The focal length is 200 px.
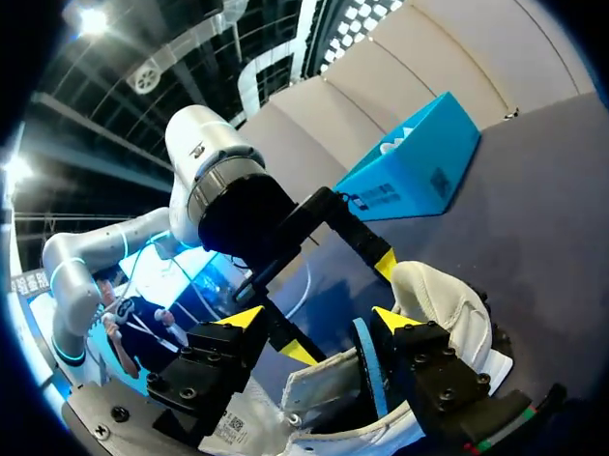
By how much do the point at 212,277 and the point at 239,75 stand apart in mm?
5179

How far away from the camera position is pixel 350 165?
5.723ft

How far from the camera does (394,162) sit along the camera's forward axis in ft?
0.984

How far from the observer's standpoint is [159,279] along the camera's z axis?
1.412 m

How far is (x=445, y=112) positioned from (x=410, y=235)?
281mm

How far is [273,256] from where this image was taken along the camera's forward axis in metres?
0.172

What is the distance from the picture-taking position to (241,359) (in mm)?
73

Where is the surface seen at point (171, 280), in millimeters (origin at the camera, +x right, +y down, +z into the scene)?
(-1167, 442, 1459)

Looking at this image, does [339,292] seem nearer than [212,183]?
No

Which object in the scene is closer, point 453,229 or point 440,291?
point 440,291

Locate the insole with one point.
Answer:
(368, 368)

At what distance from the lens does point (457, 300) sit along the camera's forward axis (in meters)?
0.078

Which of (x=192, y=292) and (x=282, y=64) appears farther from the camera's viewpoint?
(x=282, y=64)

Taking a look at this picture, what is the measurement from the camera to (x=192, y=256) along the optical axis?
63.66 inches

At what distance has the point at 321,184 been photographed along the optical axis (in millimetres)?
1781

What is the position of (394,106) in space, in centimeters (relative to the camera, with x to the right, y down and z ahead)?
(95.0, -133.2, 176.6)

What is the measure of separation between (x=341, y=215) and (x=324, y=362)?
11.5 centimetres

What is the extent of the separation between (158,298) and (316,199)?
1.876 meters
